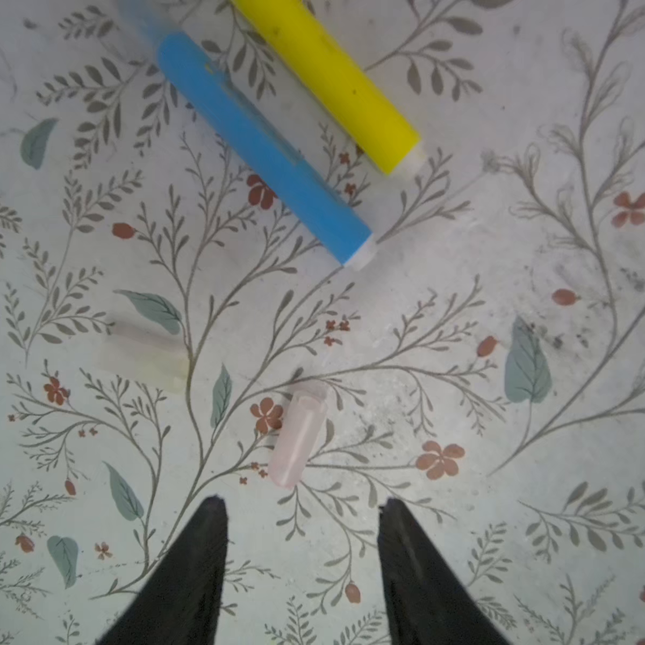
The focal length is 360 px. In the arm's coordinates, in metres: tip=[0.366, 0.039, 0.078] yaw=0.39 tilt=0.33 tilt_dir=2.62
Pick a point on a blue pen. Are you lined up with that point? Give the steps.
Blue pen: pixel (265, 151)
Going straight down, the gripper lands at: (329, 409)
Gap right in the image ≈ -0.022 m
Gap up in the image ≈ 0.094 m
Image right, in the arm's axes = (cos(yaw), sin(yaw)) = (cos(0.39), sin(0.39)) = (0.925, 0.380)
Image up, in the arm's axes = (-sin(yaw), cos(yaw)) = (-0.380, 0.925)
Move = gap right · image right + gap up · image up = -0.022 · (0.925, 0.380) + 0.094 · (-0.380, 0.925) = (-0.056, 0.079) m
New position = tip + move = (0.366, 0.039) + (-0.056, 0.079) = (0.310, 0.118) m
Length of the move = √((-0.056)² + 0.079²) = 0.097 m
Lined up (within 0.02 m)? 0.097 ≥ 0.02, so no
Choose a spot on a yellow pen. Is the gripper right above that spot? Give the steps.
Yellow pen: pixel (332, 84)
Going straight down, the gripper lands at: (329, 409)
Gap right in the image ≈ 0.001 m
Gap up in the image ≈ 0.112 m
Image right, in the arm's axes = (cos(yaw), sin(yaw)) = (cos(0.39), sin(0.39)) = (0.925, 0.380)
Image up, in the arm's axes = (-sin(yaw), cos(yaw)) = (-0.380, 0.925)
Move = gap right · image right + gap up · image up = 0.001 · (0.925, 0.380) + 0.112 · (-0.380, 0.925) = (-0.042, 0.104) m
New position = tip + move = (0.366, 0.039) + (-0.042, 0.104) = (0.324, 0.143) m
Length of the move = √((-0.042)² + 0.104²) = 0.112 m
Lined up (within 0.02 m)? 0.112 ≥ 0.02, so no
